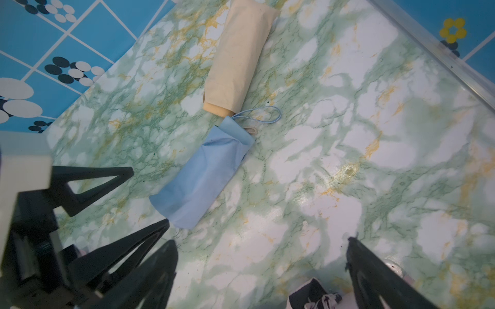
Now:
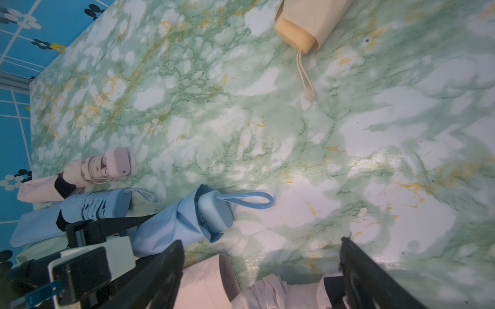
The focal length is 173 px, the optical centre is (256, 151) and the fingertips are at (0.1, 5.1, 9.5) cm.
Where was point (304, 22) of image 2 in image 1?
[220, 102]
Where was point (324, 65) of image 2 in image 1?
[246, 124]
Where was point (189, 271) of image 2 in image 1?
out of view
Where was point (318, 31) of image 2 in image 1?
[231, 106]
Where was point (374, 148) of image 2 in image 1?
[296, 173]
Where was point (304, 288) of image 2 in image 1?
out of view
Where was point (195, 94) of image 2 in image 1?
[150, 173]
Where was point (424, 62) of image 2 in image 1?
[305, 107]
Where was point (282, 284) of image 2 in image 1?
out of view
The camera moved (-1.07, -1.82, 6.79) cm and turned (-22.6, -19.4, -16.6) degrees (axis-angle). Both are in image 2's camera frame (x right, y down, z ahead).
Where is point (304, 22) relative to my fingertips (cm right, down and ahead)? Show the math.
Match in image 1: (220, 102)
Lens distortion: small, but non-square pixels can throw off triangulation
Estimated depth ≈ 18.4 cm
Right of the camera ≈ 5.0 cm
Down from the camera ≈ -12.8 cm
From the fingertips = (right, down, depth) - fingertips = (5.0, -12.8, 18.4) - (0.1, 5.1, 9.5) = (4.9, -17.9, 8.9) cm
Would closing now pinch that exact spot? no
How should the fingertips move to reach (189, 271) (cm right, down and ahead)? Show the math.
Match in image 1: out of view, so can't triangulate
Estimated depth ≈ 23.2 cm
Right of the camera ≈ -9.1 cm
Down from the camera ≈ 15.1 cm
From the fingertips = (right, down, depth) - fingertips = (-9.1, 15.1, 23.2) - (0.1, 5.1, 9.5) = (-9.2, 10.0, 13.7) cm
Would closing now pinch that exact spot? no
